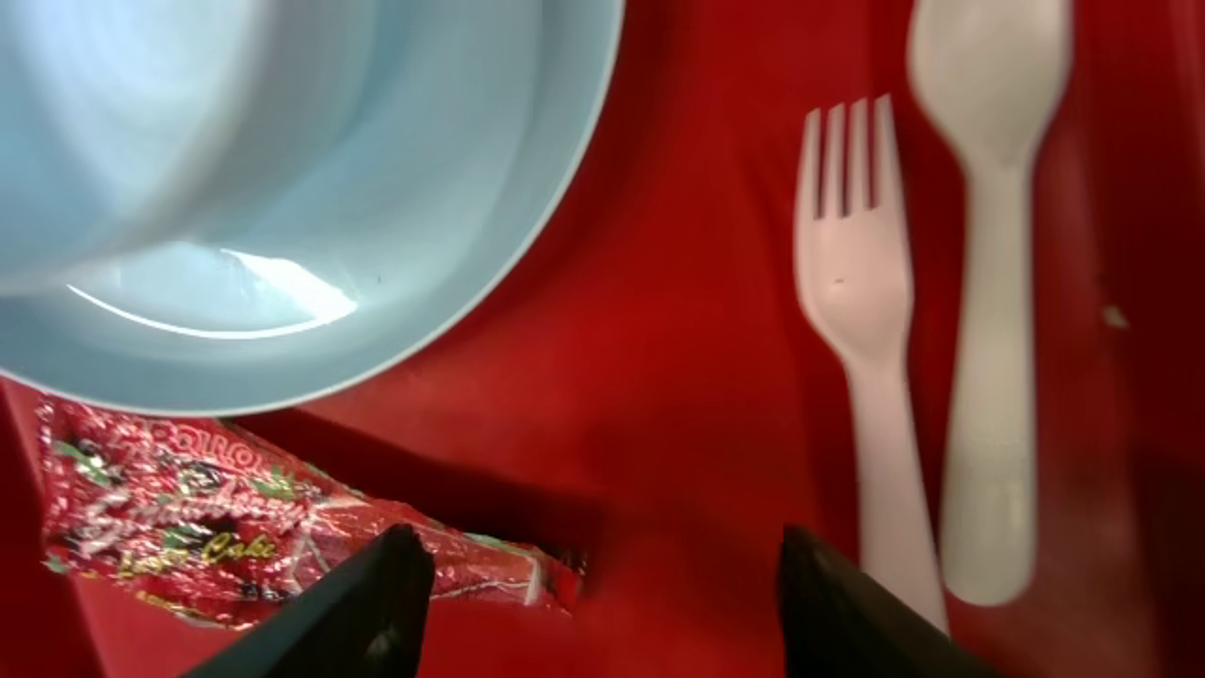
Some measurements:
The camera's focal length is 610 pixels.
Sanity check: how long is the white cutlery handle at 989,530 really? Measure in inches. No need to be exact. 4 inches
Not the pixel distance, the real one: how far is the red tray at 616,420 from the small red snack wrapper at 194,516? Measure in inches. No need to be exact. 4 inches
